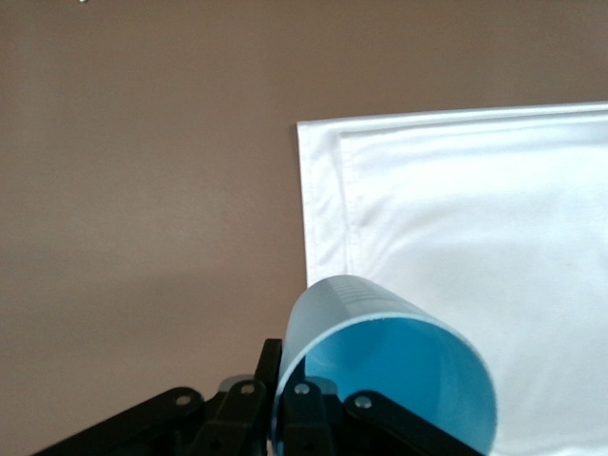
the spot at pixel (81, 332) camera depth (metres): 0.397
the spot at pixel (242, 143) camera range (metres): 0.392
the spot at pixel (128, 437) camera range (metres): 0.093
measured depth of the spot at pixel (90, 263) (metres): 0.395
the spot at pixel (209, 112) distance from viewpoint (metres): 0.390
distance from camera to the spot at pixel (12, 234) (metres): 0.392
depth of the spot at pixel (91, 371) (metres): 0.399
